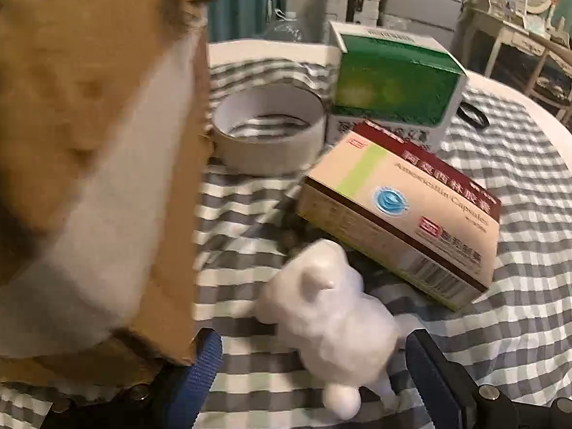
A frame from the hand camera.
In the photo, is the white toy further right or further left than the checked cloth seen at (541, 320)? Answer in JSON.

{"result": "left"}

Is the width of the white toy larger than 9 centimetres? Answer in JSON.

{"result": false}

